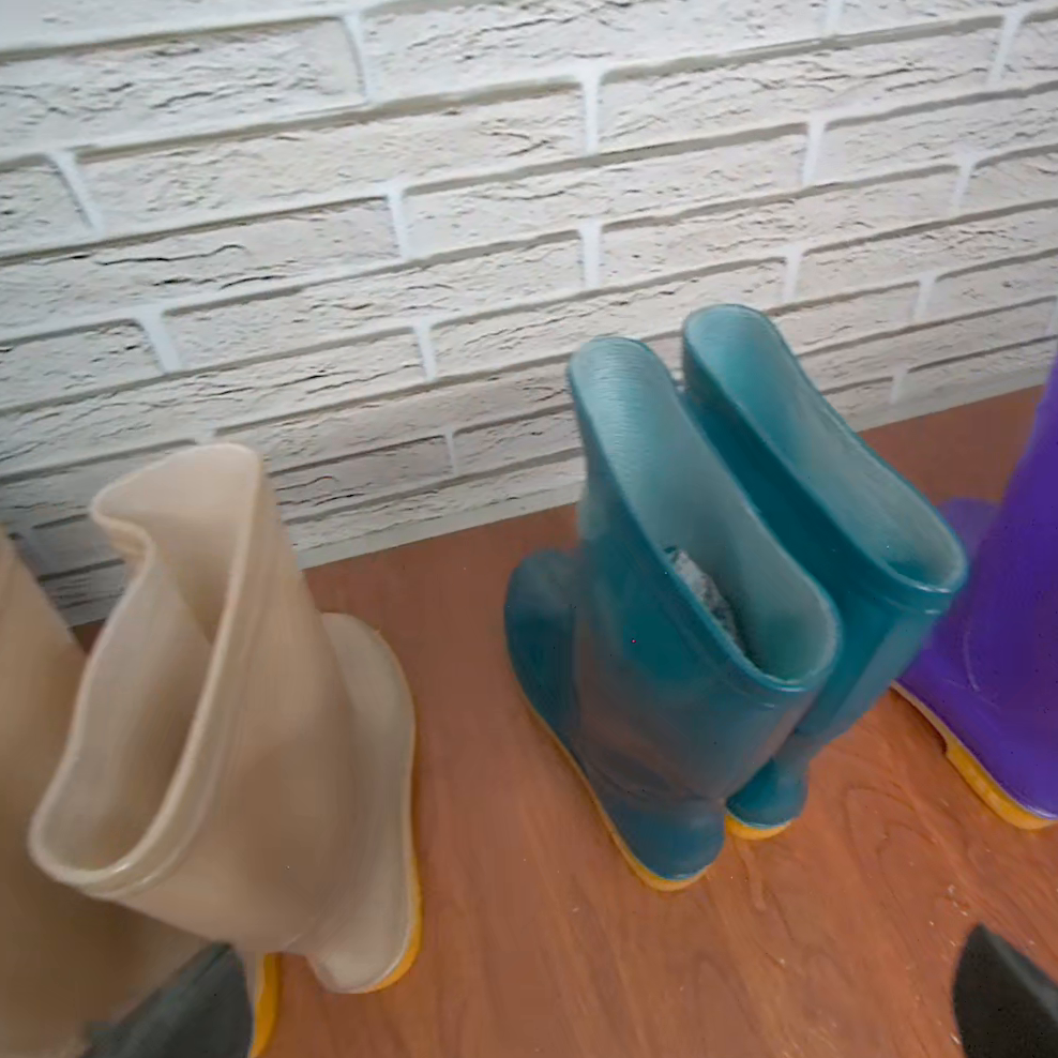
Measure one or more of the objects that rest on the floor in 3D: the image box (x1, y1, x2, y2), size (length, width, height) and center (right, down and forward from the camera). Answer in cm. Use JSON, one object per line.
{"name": "teal rubber boot", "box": [504, 337, 837, 890], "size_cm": [23.8, 7.0, 27.4], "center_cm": [4.1, 5.5, 37.8]}

